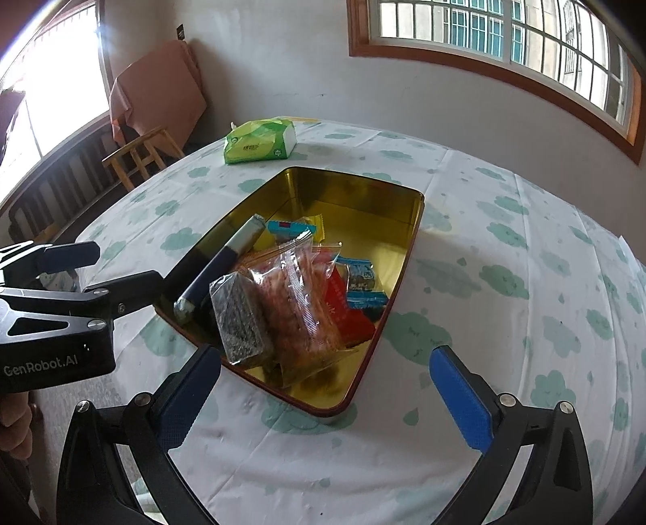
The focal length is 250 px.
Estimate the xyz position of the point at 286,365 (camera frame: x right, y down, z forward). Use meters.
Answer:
(-0.022, 0.056, 0.143)

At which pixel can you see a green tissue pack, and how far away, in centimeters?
(260,141), 41.1 centimeters

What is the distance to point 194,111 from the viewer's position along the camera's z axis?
5.385ft

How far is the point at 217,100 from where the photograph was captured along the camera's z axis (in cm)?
164.5

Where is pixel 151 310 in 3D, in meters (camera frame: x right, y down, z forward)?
(-0.188, 0.040, 0.223)

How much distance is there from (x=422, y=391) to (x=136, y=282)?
0.199m

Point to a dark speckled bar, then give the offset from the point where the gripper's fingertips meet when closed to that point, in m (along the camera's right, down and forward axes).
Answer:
[242, 319], offset (-0.051, -0.008, 0.017)

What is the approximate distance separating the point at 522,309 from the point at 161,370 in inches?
14.10

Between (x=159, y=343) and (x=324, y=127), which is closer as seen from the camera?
(x=159, y=343)

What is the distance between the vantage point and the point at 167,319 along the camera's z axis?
0.161 m

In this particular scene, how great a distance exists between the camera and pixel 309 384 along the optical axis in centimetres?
17.4

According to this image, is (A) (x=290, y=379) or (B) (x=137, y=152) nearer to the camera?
(A) (x=290, y=379)

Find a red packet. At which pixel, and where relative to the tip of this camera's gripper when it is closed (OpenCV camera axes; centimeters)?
(347,315), offset (1.7, -0.4, 6.1)

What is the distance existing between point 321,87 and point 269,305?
1.473 metres

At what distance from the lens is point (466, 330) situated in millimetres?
191

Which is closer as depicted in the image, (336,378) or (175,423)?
(175,423)

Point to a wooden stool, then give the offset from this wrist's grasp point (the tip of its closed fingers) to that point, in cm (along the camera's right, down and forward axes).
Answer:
[156, 155], offset (-83.6, -62.7, 80.2)

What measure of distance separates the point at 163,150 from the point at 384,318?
2313 mm

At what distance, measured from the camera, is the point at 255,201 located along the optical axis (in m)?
0.267

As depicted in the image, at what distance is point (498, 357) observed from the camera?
0.556 feet

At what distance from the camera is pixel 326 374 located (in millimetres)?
179
